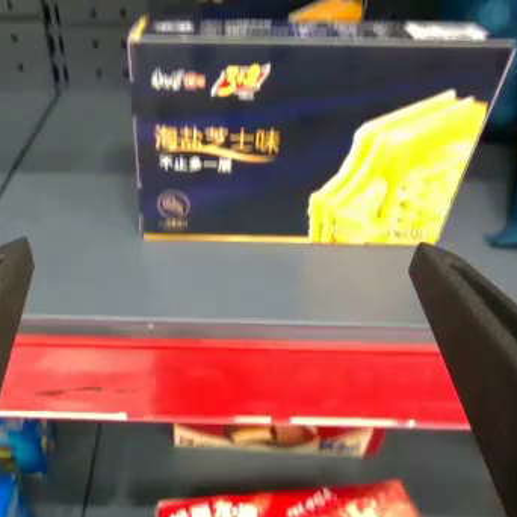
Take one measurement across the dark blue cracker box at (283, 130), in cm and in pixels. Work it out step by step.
Actual size ≈ 16.3 cm
Edge pixels: (133, 128), (479, 134)
Size in pixels = √((479 - 133)² + (134 - 128)²) = 346 px
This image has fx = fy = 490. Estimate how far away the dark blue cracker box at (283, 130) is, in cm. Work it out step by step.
Depth = focal length · actual size / size in pixels = 490 · 16.3 / 346 = 23.1 cm
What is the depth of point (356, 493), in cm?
49.2
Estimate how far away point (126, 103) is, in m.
0.440
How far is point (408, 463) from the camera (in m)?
0.634
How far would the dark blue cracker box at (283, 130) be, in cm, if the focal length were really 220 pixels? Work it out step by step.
Depth = focal length · actual size / size in pixels = 220 · 16.3 / 346 = 10.4 cm
